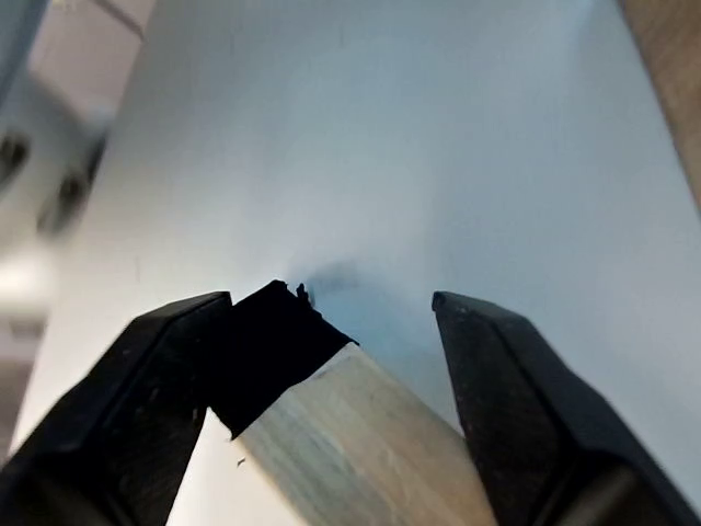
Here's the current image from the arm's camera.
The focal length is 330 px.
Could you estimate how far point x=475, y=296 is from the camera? 11.0 centimeters
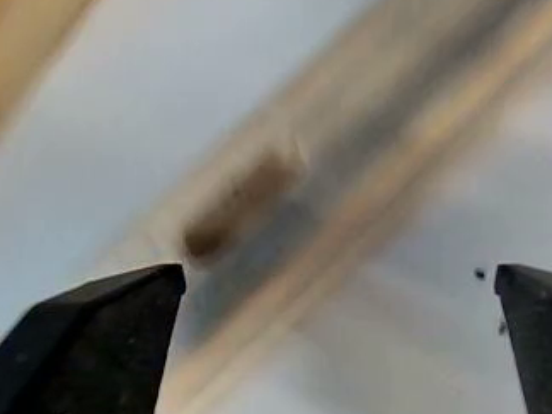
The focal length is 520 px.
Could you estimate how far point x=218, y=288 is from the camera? 12.1 centimeters
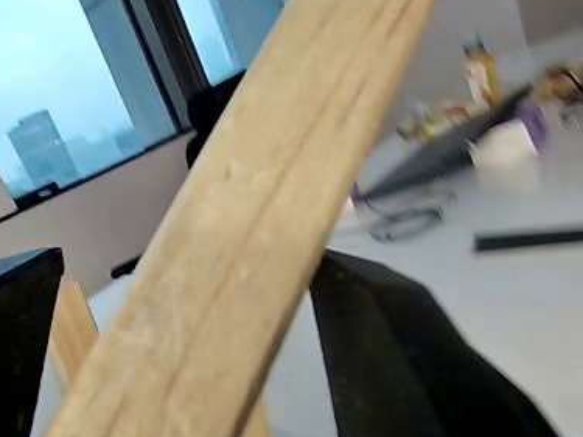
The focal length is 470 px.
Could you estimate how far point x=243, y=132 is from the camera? 8.6 centimeters
